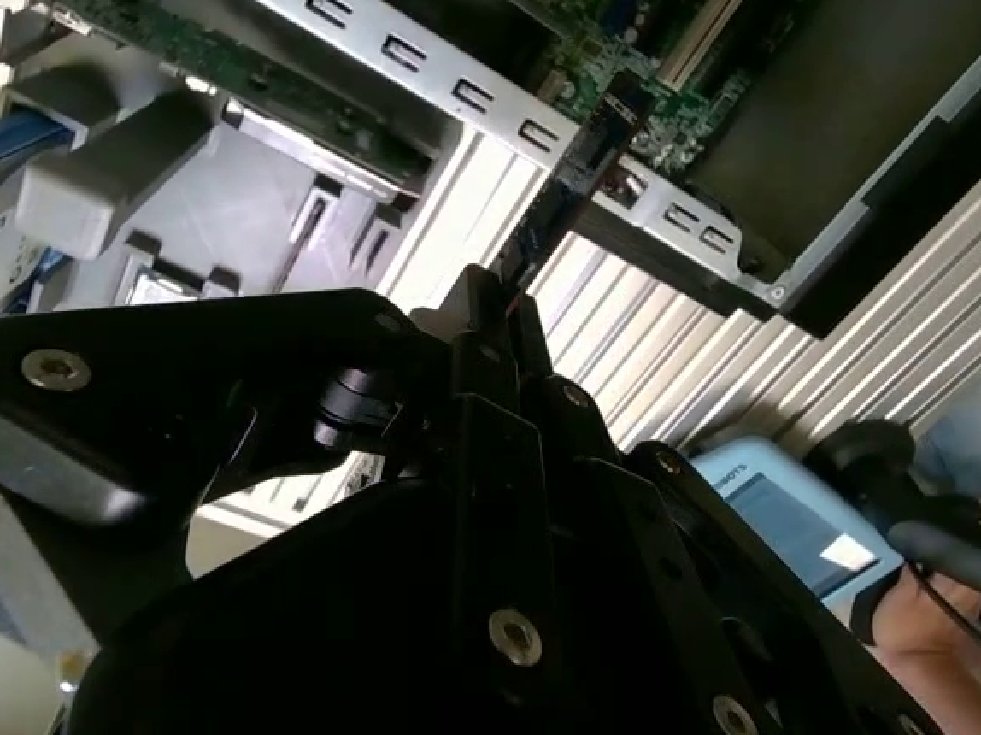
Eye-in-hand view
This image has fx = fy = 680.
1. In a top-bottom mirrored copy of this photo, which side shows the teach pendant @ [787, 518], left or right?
right
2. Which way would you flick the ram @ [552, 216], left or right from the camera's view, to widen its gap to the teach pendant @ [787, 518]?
left
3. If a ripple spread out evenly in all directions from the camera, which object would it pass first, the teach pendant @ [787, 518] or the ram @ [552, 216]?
the ram
